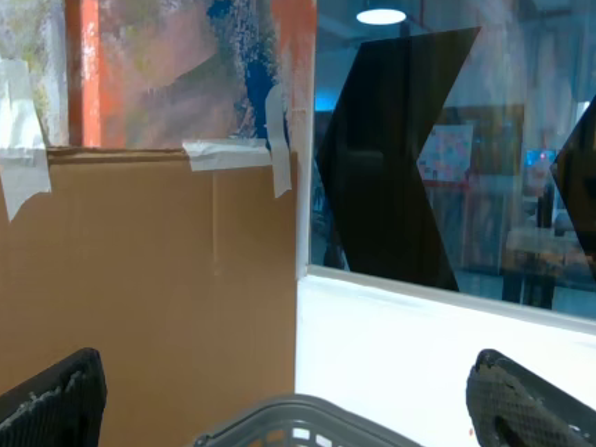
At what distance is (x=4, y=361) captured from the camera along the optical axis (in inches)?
18.52

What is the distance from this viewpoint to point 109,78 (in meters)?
0.54

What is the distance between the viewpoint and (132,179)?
57.2 cm

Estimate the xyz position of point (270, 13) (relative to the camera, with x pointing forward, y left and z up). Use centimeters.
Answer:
(75.5, 4.8, 35.8)

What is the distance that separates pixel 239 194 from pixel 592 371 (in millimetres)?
575

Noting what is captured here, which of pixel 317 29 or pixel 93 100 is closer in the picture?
pixel 93 100

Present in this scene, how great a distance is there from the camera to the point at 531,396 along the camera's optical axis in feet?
0.24

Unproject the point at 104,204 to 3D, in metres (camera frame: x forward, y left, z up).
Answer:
(0.543, 0.238, 0.024)

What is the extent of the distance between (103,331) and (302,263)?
0.43 meters

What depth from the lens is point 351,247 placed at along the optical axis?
872mm

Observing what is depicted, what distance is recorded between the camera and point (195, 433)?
0.71 meters

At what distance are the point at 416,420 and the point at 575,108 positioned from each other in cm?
55.5

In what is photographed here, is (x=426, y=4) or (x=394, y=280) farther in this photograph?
(x=394, y=280)

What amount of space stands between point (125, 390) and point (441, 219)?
1.817 ft

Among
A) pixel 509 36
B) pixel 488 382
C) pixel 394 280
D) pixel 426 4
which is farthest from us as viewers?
pixel 394 280

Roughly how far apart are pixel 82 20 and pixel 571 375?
2.617ft

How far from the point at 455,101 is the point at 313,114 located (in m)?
0.27

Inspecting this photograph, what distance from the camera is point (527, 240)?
69.3 cm

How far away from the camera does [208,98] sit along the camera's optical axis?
0.66 m

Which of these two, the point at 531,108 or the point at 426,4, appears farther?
the point at 426,4

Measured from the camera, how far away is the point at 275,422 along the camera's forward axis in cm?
60.0

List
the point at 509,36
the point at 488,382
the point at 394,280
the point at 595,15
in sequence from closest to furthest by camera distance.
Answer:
the point at 488,382, the point at 595,15, the point at 509,36, the point at 394,280

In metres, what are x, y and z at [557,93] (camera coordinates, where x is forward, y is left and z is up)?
(0.647, -0.372, 0.187)
